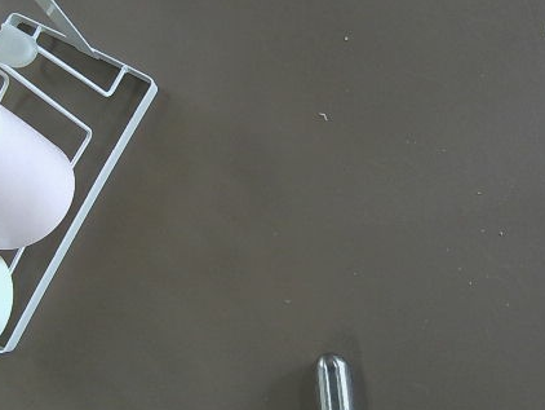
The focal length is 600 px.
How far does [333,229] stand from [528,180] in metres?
0.141

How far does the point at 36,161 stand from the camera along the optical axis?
32.1cm

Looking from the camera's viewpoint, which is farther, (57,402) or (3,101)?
(3,101)

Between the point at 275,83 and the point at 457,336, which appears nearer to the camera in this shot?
the point at 457,336

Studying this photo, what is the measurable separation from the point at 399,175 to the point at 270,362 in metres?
0.162

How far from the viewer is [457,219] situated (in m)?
0.435

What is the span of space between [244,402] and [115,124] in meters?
0.225

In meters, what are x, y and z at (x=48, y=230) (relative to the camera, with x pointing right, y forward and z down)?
(-0.132, 0.347, 0.015)

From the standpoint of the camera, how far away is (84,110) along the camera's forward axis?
455 mm

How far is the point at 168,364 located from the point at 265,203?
0.134m

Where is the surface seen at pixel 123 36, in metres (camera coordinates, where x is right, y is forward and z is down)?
(-0.118, 0.466, -0.133)

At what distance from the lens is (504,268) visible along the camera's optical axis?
0.429 metres

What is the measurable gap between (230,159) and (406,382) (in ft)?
0.652

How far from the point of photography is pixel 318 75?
1.494 ft

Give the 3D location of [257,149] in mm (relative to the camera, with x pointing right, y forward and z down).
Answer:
(-11, 448, -41)

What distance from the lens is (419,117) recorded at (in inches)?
17.64

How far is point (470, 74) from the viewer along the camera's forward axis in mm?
452

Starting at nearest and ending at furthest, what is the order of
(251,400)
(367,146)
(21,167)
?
(21,167) → (251,400) → (367,146)

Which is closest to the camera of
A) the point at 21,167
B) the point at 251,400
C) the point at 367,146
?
the point at 21,167

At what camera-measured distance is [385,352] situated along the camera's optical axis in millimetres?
421

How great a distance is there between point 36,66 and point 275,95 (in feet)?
0.625

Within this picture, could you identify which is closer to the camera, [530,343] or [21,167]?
[21,167]

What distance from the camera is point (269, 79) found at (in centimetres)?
45.6
